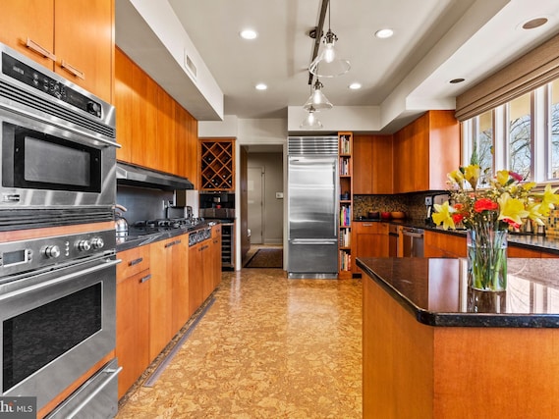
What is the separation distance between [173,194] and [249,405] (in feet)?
9.32

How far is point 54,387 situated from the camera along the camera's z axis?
3.55ft

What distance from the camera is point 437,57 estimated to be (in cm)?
289

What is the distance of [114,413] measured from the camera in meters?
1.42

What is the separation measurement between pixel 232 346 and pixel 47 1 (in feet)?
7.63

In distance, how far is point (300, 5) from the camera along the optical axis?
2.38m

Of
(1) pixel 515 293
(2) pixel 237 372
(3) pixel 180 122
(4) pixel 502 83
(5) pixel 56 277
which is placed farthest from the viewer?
(3) pixel 180 122

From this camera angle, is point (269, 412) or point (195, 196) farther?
point (195, 196)

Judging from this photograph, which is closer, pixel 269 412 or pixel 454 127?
pixel 269 412

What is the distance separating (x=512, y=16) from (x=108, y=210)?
2.76 metres

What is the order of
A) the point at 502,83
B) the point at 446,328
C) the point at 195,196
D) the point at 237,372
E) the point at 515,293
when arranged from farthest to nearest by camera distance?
the point at 195,196
the point at 502,83
the point at 237,372
the point at 515,293
the point at 446,328

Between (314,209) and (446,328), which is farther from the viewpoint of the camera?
(314,209)

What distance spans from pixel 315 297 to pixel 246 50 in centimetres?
287

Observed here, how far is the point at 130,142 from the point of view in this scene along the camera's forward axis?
99.1 inches

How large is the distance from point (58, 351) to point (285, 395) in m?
1.24

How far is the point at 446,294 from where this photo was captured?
0.86m

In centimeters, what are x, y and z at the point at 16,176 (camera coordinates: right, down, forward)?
(-80, -10, 95)

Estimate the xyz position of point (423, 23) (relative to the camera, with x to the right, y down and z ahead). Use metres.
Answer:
(1.23, -1.58, 2.61)

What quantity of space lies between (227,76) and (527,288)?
3.58 meters

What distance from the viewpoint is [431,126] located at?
382 cm

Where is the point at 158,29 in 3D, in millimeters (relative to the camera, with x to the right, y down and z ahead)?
(-856, -1276, 2200)

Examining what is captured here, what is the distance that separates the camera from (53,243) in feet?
3.51

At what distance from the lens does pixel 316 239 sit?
4771 millimetres
